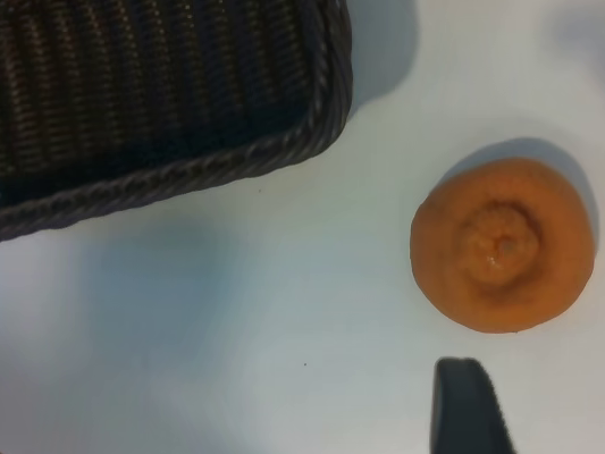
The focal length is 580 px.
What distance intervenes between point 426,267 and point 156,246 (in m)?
0.193

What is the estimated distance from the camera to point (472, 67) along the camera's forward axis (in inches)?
13.92

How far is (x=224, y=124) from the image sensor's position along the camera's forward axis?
360mm

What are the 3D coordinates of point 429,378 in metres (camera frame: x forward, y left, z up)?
(0.352, -0.077, -0.092)

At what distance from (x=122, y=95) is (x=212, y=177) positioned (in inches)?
4.31

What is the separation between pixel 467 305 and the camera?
12.38 inches

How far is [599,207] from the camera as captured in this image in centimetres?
33.2

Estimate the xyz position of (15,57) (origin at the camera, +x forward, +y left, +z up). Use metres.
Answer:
(0.399, 0.191, 0.113)

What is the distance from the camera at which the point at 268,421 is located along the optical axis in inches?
15.01

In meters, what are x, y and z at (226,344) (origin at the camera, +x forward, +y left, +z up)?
(0.393, 0.051, -0.078)

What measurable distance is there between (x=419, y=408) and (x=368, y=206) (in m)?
0.128

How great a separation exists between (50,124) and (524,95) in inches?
11.95

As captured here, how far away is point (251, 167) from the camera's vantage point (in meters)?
0.317

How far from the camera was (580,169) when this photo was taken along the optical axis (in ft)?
1.102

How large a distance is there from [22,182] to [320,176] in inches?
7.83

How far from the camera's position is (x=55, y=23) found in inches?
15.35

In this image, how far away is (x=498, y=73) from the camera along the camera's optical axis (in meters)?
0.349

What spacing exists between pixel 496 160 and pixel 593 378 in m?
0.135
